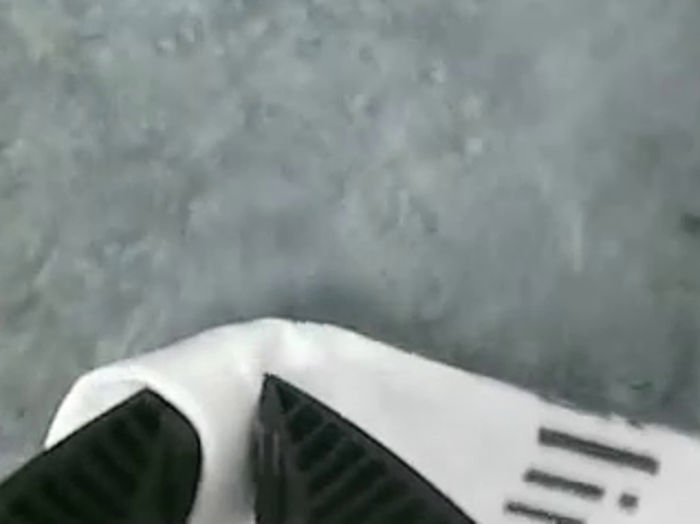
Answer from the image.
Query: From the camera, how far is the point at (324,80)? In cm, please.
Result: 14.2cm.
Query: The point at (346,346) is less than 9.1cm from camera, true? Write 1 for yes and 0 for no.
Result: 0
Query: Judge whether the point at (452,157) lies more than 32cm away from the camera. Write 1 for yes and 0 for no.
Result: 0
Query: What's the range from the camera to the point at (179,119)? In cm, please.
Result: 13.9cm.
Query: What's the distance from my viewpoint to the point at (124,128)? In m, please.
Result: 0.137m.
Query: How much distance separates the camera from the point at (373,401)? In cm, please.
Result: 14.6cm.
